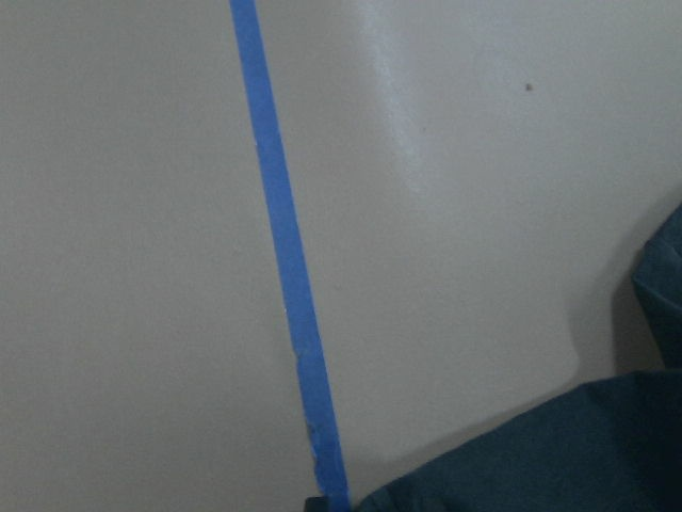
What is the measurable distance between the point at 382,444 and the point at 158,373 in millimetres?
78

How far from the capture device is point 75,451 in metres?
0.15

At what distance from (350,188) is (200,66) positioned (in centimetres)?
7.5

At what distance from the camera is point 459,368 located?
0.18 meters

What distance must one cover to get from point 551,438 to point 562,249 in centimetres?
7.5

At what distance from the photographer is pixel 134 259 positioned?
6.60 inches

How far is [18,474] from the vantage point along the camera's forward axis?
0.14 m

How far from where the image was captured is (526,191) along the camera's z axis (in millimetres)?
208

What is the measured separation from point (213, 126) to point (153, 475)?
0.12 metres

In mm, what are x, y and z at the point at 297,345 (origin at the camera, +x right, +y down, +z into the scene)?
(-15, 30, 171)

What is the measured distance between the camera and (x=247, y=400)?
0.535ft

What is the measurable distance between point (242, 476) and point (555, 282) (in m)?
0.14

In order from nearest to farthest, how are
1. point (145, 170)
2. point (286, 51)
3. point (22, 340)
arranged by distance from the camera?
point (22, 340) < point (145, 170) < point (286, 51)

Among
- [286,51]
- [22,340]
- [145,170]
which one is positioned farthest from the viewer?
[286,51]

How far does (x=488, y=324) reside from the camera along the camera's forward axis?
0.19m

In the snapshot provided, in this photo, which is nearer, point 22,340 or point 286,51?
point 22,340

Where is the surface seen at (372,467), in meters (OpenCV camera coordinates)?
(0.010, 0.070, 0.166)

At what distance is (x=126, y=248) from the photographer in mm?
168

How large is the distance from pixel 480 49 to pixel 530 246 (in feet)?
0.31

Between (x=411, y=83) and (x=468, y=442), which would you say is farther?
(x=411, y=83)

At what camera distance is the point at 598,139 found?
0.22 m

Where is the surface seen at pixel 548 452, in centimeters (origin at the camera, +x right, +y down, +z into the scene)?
(7.4, 6.9, 17.7)

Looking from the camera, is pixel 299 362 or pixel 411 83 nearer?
pixel 299 362
